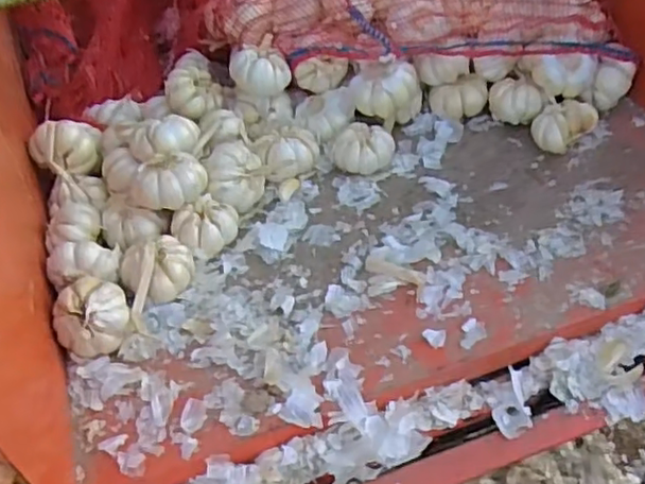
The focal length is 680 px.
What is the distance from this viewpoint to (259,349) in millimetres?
522

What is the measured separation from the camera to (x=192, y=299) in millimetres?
568

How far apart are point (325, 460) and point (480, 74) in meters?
0.425

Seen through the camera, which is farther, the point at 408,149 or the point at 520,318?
the point at 408,149

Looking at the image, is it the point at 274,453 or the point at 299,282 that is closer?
the point at 274,453

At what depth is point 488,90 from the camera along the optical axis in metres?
0.705

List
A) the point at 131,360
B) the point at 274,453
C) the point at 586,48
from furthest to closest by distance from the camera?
1. the point at 586,48
2. the point at 131,360
3. the point at 274,453

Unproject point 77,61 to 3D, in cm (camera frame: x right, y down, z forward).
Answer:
(-26.2, -19.4, 72.4)

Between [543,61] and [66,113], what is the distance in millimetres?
502

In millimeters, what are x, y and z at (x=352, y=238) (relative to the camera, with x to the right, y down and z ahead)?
(27, -3, 609)

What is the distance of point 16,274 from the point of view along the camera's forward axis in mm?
492

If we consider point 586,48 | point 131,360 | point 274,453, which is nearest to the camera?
point 274,453

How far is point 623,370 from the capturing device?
0.507 metres

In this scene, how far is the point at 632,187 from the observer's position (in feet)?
2.023

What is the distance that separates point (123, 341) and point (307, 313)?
0.479 feet

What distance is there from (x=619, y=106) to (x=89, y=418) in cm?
58.7

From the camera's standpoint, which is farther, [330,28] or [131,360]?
[330,28]

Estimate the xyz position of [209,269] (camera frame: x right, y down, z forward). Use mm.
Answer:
(-99, 24, 595)

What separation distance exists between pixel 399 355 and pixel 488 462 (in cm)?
9.8

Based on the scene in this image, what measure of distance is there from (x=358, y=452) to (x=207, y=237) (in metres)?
0.230

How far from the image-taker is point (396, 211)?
2.060 ft

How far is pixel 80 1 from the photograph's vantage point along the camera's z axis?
75.4 centimetres

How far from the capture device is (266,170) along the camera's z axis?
64.2 centimetres
